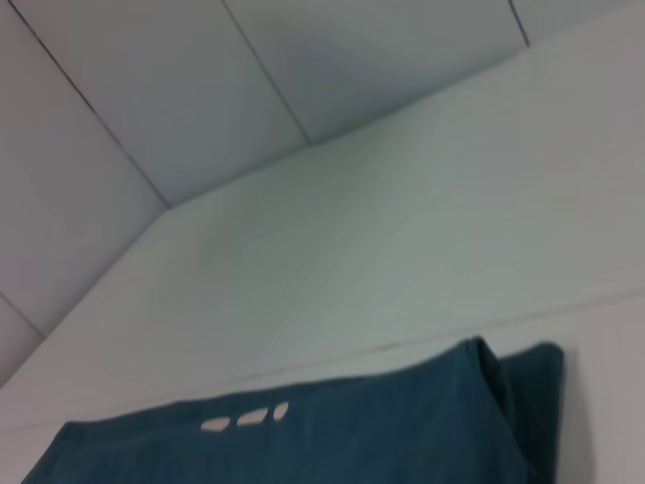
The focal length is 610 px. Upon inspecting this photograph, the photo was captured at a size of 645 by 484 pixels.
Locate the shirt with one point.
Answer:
[303, 444]

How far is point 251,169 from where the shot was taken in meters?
1.161

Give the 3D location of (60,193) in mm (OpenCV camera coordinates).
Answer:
(-483, -93, 1114)

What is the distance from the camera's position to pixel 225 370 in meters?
0.584

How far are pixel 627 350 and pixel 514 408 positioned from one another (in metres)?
0.074

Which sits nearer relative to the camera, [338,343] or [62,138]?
[338,343]

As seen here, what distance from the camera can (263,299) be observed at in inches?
26.25

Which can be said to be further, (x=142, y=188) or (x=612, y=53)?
(x=142, y=188)

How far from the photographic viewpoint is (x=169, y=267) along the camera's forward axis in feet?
3.124

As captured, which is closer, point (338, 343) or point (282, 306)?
point (338, 343)

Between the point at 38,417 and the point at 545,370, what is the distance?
63.2 centimetres

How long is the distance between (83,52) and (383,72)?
0.558 metres

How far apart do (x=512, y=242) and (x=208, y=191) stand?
0.835 meters

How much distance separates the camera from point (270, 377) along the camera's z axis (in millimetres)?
527

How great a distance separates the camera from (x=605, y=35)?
30.37 inches

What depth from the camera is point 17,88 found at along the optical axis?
1082 millimetres

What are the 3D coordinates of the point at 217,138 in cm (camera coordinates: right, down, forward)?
(-20.7, -19.8, 114.2)

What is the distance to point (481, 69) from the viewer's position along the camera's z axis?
3.016 ft
